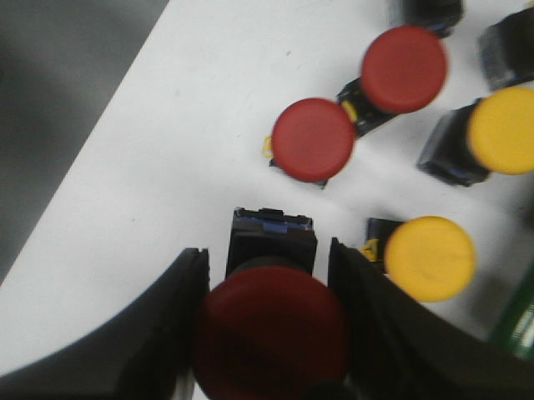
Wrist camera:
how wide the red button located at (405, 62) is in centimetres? 4cm
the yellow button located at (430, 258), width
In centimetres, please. 4cm
